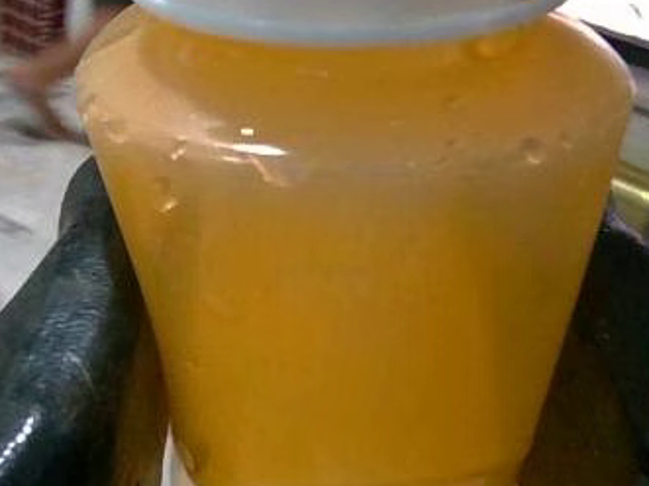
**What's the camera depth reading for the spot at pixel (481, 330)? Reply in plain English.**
The camera is 6.5 centimeters from the spot at pixel (481, 330).

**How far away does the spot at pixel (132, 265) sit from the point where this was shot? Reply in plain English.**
About 6.9 centimeters from the camera.

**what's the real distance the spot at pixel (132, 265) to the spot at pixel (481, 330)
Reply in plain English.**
3.0 centimeters

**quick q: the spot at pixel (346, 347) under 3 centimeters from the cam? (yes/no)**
no

